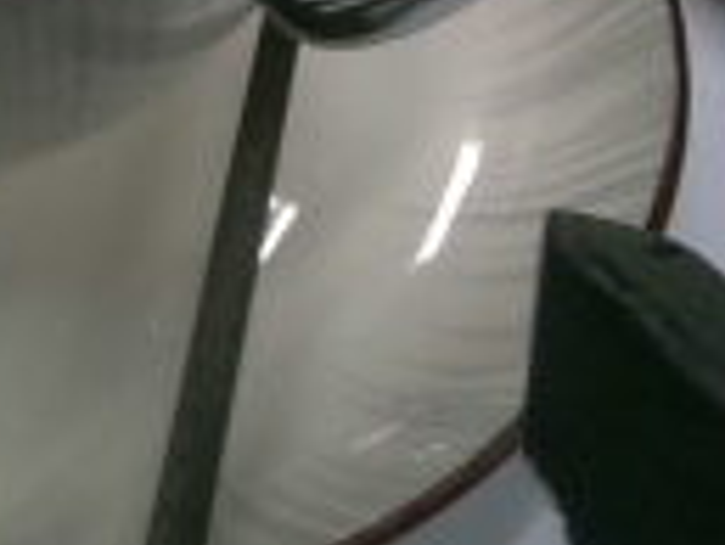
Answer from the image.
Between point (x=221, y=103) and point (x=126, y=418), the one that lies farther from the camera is point (x=221, y=103).
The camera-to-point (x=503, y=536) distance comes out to 15.8 centimeters.
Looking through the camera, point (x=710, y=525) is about 8.2 centimeters away.
